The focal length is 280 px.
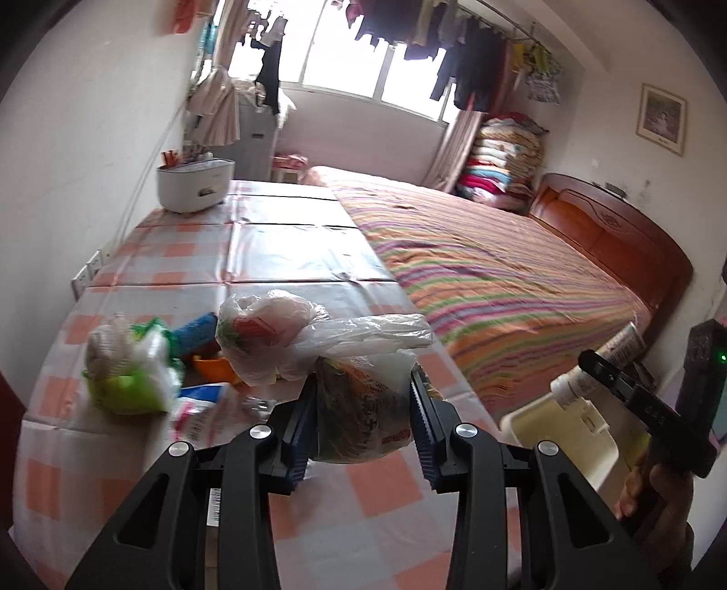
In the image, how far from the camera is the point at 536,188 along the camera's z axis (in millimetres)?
2197

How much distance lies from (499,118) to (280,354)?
3.119 meters

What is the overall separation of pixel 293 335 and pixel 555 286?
92.9cm

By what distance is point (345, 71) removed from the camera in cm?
193.2

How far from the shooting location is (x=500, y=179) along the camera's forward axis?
218.4 cm

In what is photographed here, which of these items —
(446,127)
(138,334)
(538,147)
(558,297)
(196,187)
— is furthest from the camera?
(446,127)

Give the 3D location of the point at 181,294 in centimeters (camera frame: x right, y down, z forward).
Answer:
(-26.0, -1.9, 33.7)

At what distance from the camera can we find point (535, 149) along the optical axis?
206.0 cm

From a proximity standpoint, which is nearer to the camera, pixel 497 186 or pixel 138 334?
pixel 138 334

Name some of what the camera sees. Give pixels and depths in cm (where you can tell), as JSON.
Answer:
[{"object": "checked table", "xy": [373, 490], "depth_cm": 20.1}, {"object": "clear plastic bag", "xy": [364, 409]}]

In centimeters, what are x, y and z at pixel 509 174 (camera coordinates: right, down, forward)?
(136.9, -125.0, 213.9)

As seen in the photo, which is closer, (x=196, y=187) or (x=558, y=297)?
(x=196, y=187)

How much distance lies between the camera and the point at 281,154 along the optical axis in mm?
2241

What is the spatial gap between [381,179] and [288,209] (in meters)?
0.879

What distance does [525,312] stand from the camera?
53.3cm

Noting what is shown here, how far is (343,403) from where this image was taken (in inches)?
4.09

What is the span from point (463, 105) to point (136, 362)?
2953mm

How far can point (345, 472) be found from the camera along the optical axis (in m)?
0.211
